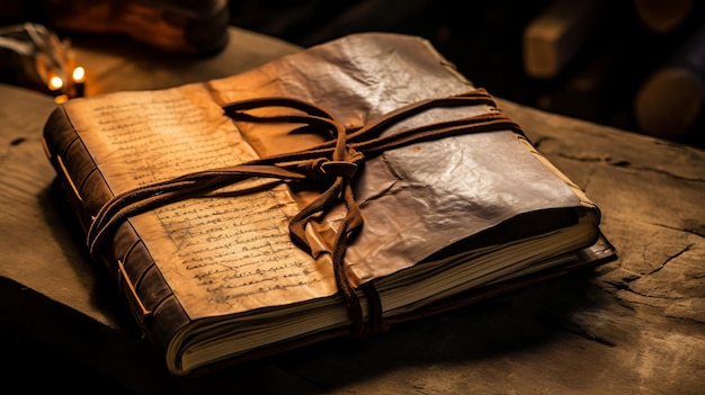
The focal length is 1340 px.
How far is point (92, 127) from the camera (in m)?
0.562
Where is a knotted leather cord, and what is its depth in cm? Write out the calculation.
Pixel: (310, 167)
Endpoints: (90, 227), (519, 129)
Span in pixels = √((519 − 90)² + (227 − 129)²) = 440 px
Physical span ≈ 17.4 cm
Depth = focal length × physical span / span in pixels = 1340 × 17.4 / 440 = 53.0 cm
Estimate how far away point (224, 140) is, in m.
0.571
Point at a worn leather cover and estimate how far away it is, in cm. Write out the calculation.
Pixel: (355, 101)
Endpoints: (67, 191), (535, 151)
Span in pixels = √((535 − 67)² + (191 − 151)²) = 470 px
Physical span ≈ 19.9 cm
Depth = focal length × physical span / span in pixels = 1340 × 19.9 / 470 = 56.7 cm
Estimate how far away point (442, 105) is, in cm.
56.9
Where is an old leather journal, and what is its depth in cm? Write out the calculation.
Pixel: (314, 199)
Endpoints: (76, 204), (585, 195)
Span in pixels = √((585 − 76)² + (204 − 195)²) = 509 px
Physical span ≈ 19.9 cm
Depth = focal length × physical span / span in pixels = 1340 × 19.9 / 509 = 52.4 cm
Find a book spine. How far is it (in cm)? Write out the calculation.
Pixel: (125, 239)
Endpoints: (48, 117), (170, 338)
Span in pixels = √((170 − 48)² + (338 − 117)²) = 252 px
Physical span ≈ 9.5 cm
Depth = focal length × physical span / span in pixels = 1340 × 9.5 / 252 = 50.5 cm
